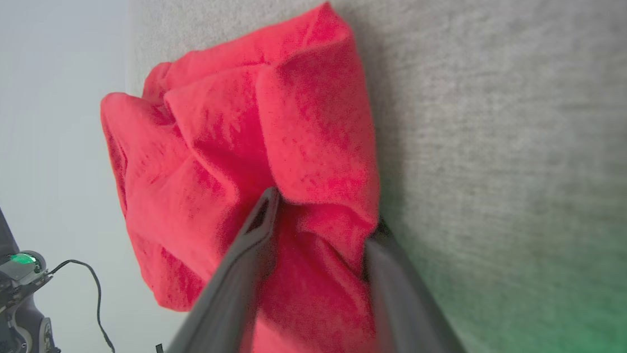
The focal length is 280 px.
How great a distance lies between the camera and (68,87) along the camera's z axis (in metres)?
0.746

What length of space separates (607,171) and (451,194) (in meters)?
0.029

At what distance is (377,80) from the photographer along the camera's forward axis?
0.081 m

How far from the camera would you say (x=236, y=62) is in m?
0.119

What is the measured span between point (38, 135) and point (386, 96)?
102.1cm

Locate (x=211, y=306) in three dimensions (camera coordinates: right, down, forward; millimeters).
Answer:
(-24, 31, 64)

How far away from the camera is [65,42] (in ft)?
2.387

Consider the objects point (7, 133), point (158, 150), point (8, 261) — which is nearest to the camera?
point (158, 150)

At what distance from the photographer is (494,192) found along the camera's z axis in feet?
0.198

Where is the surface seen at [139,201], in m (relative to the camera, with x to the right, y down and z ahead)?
(-0.102, 0.015, 0.158)

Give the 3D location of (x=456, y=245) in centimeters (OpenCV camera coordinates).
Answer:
(3.6, 1.8, 6.9)

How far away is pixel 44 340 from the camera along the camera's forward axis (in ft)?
0.802

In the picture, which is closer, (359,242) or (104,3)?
(359,242)

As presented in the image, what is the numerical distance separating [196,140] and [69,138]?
937mm

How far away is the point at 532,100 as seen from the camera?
0.052 metres

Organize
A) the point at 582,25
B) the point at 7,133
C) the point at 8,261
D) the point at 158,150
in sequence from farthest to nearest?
the point at 7,133 → the point at 8,261 → the point at 158,150 → the point at 582,25

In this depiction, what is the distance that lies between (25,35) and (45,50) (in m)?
0.053

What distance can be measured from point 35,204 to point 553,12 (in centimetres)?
110.0

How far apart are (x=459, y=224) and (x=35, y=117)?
1.043 meters

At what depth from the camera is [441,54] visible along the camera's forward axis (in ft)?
0.211

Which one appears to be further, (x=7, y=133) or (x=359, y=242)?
(x=7, y=133)

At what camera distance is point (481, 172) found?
0.062 meters

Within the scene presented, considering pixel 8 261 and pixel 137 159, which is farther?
pixel 8 261
